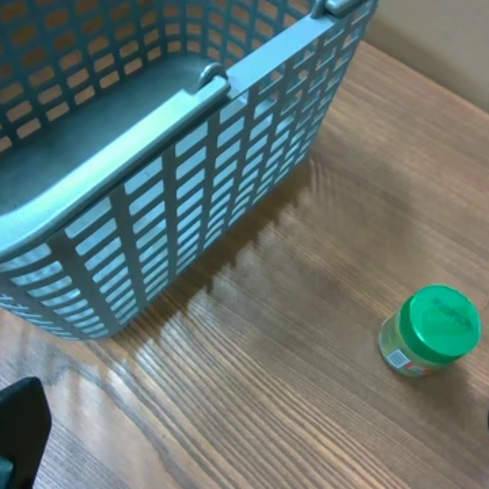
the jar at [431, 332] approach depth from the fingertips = 234 mm
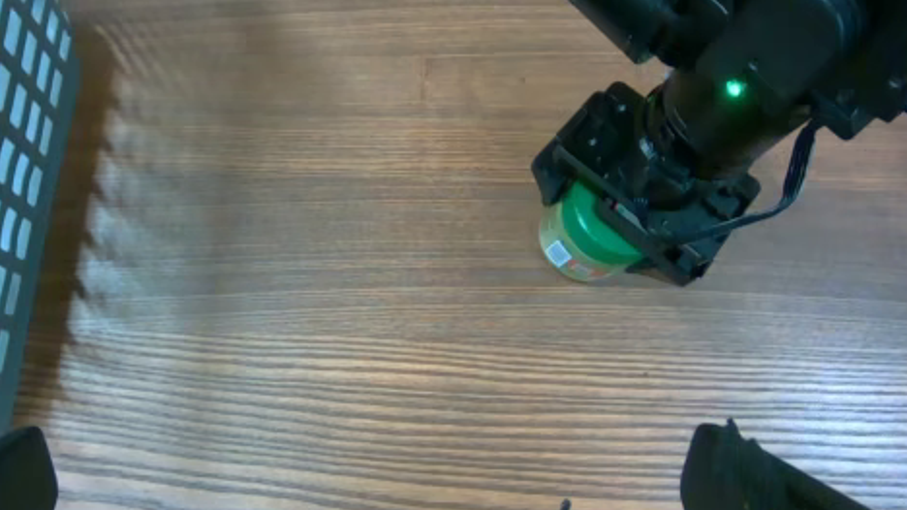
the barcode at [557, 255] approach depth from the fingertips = 309 mm
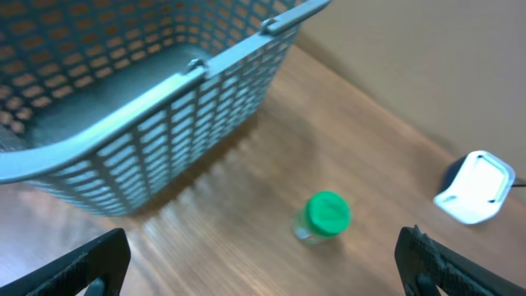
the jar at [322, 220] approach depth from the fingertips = 231 mm
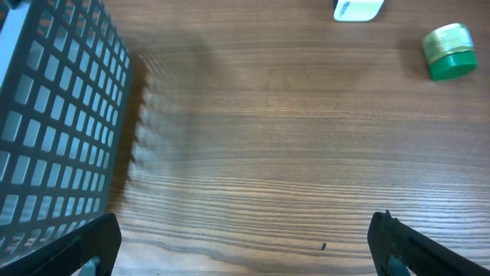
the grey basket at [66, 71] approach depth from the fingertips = 216 mm
